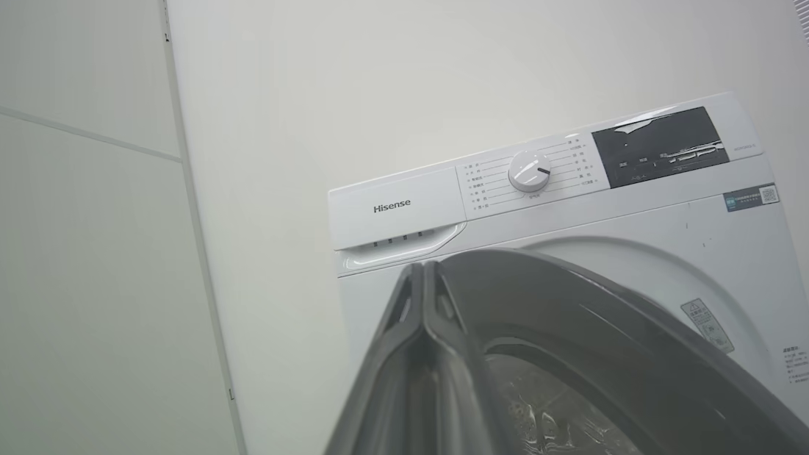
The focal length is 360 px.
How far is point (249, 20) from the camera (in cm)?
125.0
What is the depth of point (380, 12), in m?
1.172
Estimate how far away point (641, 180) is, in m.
0.478
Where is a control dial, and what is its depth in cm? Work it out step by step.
Location: (529, 168)
Opposite edges: (520, 189), (539, 152)
Size in pixels = sqrt((539 - 520)^2 + (189 - 152)^2) = 42 px
Actual size: about 6.1 cm
Depth = focal length * actual size / size in pixels = 360 * 6.1 / 42 = 52.3 cm
